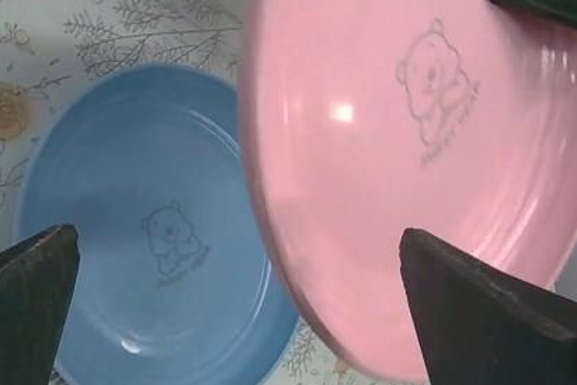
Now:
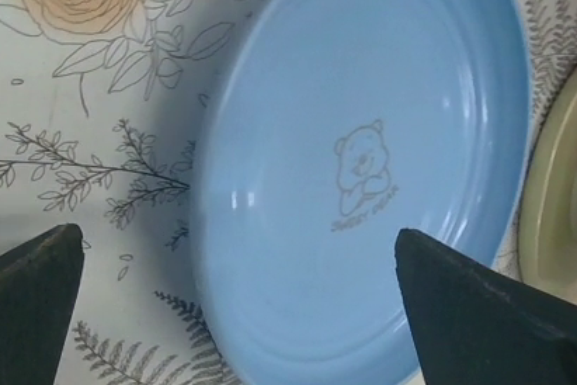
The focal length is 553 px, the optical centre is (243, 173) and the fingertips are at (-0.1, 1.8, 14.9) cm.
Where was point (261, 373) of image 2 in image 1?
out of view
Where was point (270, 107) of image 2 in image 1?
[79, 206]
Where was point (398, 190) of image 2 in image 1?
[210, 249]
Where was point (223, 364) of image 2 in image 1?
out of view
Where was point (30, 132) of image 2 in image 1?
out of view
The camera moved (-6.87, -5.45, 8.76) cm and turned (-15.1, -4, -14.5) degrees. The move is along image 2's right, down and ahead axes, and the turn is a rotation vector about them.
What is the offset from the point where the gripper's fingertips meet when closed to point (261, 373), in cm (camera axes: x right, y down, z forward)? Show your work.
Same point in image 1: out of view, so can't triangulate
Depth by eye ≈ 20.7 cm
Right of the camera = (x − centre x) × depth ÷ focal length = (261 − 243) × 20.7 ÷ 553 = 0.7 cm
Down from the camera = (y − centre y) × depth ÷ focal length = (373 − 173) × 20.7 ÷ 553 = 7.5 cm
Offset = (right, down, depth) − fingertips = (0.7, 7.5, 20.7) − (-0.1, 1.8, 14.9) = (0.8, 5.7, 5.8) cm
Between the fingers? no
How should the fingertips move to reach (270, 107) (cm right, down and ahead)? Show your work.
Same point in image 1: (79, 206)
Lens distortion: small
Corrected for the turn = (79, 206) rotated by (15.1, 4, 14.5) degrees = (132, 23)
Parallax in x = 132 − 270 = -138 px
Pixels from centre = 132 − 243 = -111 px
Depth = (focal length × move right − pixels from centre × move ahead) ÷ parallax = (553 × (-6.87) − (-111) × 8.76) ÷ (-138) = (-3799.11 − (-972.36)) ÷ (-138) = -2826.75 ÷ (-138) = 20.5 cm
Right of the camera = (x − centre x) × depth ÷ focal length = (270 − 243) × 20.5 ÷ 553 = 1.0 cm
Down from the camera = (y − centre y) × depth ÷ focal length = (107 − 173) × 20.5 ÷ 553 = -2.4 cm
Offset = (right, down, depth) − fingertips = (1.0, -2.4, 20.5) − (-0.1, 1.8, 14.9) = (1.1, -4.2, 5.6) cm
Between the fingers? no
